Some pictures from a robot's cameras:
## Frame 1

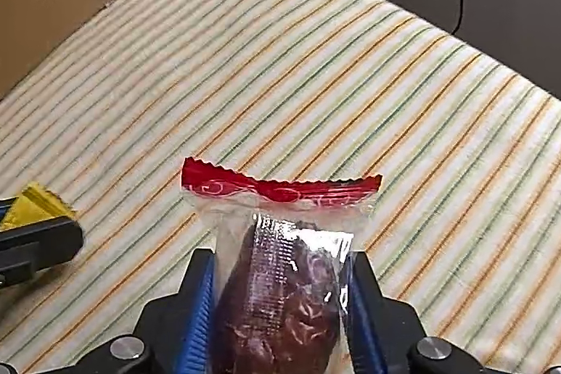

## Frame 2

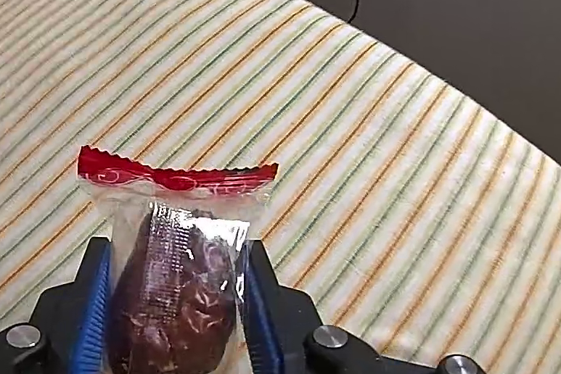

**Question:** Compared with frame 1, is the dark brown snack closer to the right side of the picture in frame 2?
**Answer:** no

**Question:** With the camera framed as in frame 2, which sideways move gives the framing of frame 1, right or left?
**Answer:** left

